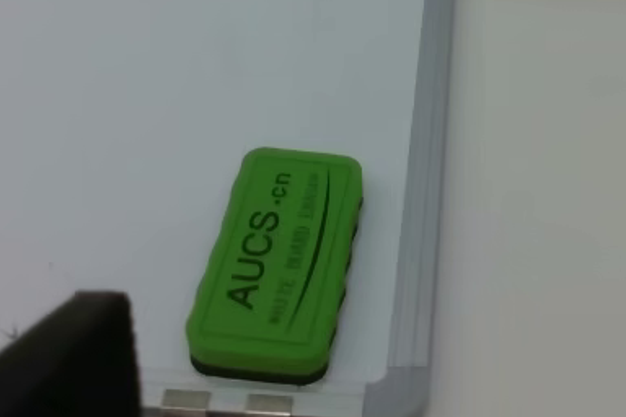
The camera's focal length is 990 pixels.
axial distance tip to the eraser: 26.3 cm
the eraser left/right of gripper: left
